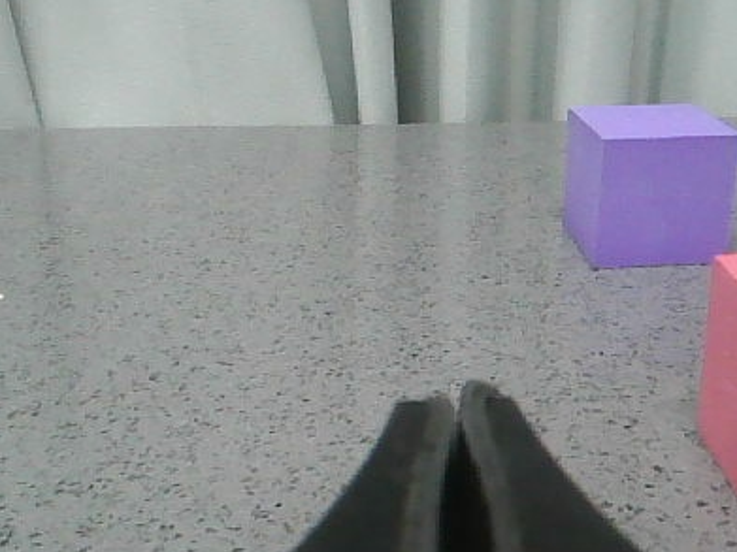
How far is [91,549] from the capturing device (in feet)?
0.81

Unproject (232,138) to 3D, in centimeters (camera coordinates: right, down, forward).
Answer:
(-9.0, -9.2, 62.2)

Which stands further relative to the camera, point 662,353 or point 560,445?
point 662,353

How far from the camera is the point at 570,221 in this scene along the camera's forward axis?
0.44 metres

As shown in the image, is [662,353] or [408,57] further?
[408,57]

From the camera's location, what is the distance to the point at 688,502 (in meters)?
0.25

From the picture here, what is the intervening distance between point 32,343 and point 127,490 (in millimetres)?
109

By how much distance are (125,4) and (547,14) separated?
28.9 cm

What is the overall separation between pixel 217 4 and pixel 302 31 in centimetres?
5.7

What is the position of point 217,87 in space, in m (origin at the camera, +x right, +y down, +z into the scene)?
(-0.103, -0.130, 0.644)

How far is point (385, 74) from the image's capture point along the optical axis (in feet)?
2.11

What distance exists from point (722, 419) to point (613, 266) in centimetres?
14.8

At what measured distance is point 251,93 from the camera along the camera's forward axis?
64.5 centimetres

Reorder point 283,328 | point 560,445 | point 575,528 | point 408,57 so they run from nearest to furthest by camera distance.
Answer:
1. point 575,528
2. point 560,445
3. point 283,328
4. point 408,57

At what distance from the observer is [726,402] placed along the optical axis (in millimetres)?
259

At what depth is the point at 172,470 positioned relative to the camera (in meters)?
0.28

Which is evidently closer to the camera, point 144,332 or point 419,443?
point 419,443

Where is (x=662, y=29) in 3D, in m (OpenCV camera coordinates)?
(0.214, -0.180, 0.654)

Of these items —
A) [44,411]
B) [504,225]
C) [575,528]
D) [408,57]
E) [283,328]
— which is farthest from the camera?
[408,57]

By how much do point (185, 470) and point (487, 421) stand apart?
0.18 m

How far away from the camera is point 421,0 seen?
25.36 inches

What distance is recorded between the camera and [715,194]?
1.277 ft

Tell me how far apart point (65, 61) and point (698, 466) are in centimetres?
52.0
